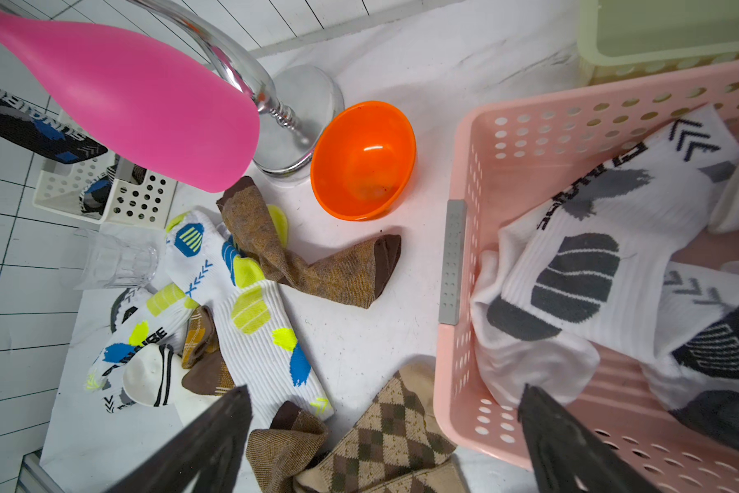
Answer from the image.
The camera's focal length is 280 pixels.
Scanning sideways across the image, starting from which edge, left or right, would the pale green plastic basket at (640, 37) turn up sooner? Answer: right
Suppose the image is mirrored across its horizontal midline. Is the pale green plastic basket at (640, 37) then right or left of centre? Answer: right
